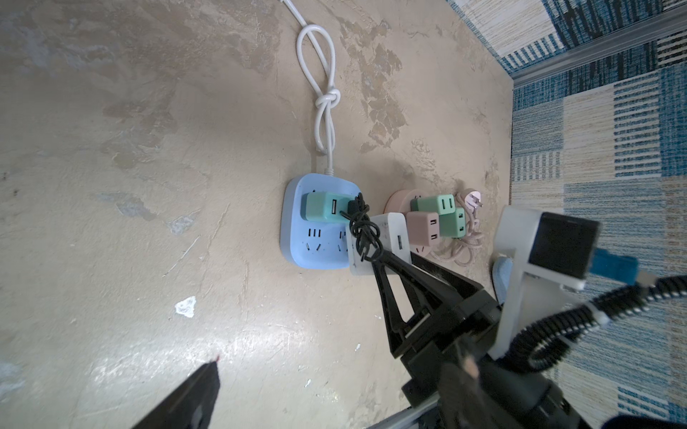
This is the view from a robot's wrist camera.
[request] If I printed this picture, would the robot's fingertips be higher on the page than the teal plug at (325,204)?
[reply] No
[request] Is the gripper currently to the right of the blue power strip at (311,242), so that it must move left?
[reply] Yes
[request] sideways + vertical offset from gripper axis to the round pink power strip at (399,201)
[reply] 104 millimeters right; 70 millimeters down
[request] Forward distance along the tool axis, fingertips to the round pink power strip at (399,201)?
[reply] 271 millimeters
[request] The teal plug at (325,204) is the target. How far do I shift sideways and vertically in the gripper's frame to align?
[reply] 6 millimeters left; 21 millimeters down
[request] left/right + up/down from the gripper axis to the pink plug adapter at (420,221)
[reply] 129 millimeters right; 84 millimeters down
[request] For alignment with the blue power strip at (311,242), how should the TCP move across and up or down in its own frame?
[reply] 23 millimeters left; 67 millimeters down
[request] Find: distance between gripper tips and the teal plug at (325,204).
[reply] 163 millimeters
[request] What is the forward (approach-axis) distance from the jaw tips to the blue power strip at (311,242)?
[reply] 165 millimeters
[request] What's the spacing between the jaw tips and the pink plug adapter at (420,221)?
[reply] 286 millimeters
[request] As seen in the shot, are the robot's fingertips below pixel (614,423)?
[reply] No
